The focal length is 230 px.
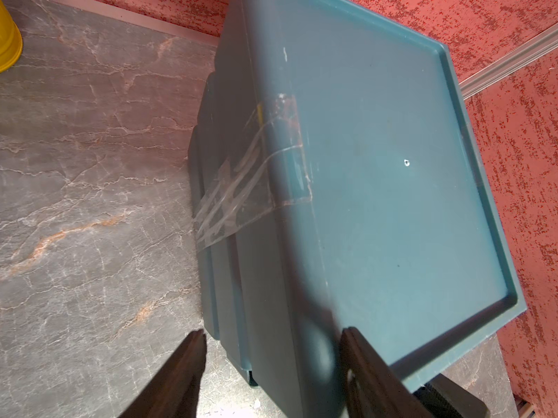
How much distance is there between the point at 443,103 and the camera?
188mm

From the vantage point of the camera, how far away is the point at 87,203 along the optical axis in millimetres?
245

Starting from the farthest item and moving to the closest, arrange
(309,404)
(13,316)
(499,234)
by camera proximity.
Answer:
(13,316), (499,234), (309,404)

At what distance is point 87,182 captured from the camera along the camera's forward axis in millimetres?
249

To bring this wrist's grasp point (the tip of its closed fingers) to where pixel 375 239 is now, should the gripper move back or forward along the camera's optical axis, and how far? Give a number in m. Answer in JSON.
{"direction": "forward", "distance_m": 0.025}

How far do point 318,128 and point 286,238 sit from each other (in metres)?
0.057

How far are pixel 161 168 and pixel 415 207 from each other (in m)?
0.275

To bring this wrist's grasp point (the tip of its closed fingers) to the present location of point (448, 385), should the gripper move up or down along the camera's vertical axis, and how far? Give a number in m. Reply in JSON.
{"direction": "down", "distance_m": 0.072}

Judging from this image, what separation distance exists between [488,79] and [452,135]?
624 millimetres

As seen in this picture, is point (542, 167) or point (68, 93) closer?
point (68, 93)

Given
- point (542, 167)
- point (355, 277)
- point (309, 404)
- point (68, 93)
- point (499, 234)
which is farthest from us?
point (542, 167)

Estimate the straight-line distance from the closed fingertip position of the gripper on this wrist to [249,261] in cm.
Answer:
4.1

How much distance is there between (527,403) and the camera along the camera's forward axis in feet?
1.881

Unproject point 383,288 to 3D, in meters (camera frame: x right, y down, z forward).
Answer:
(0.051, 0.036, 0.116)

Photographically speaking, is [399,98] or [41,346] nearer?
[399,98]

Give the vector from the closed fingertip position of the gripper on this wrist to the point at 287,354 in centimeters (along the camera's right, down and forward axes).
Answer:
(0.6, 0.7, 0.2)

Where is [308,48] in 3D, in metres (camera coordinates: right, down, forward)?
(0.016, -0.081, 0.127)

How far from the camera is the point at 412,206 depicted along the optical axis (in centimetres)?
14.2

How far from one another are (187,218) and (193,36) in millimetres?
263

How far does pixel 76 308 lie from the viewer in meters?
0.225

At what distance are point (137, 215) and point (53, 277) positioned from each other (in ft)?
0.296

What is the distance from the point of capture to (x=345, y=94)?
0.438ft

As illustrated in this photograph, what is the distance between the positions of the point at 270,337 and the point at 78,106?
317 mm

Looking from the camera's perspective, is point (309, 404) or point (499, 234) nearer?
point (309, 404)

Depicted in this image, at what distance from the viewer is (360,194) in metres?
0.123

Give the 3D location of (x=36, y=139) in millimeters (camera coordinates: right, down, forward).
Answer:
(-252, -68, 236)

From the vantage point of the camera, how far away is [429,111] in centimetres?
17.5
